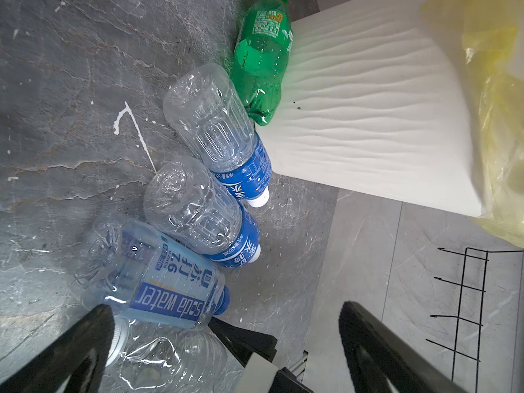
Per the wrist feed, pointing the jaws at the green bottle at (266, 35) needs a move up.
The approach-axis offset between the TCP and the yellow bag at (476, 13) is six inches.
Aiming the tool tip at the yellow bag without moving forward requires seven inches to the right and five inches up.
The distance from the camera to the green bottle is nine inches.
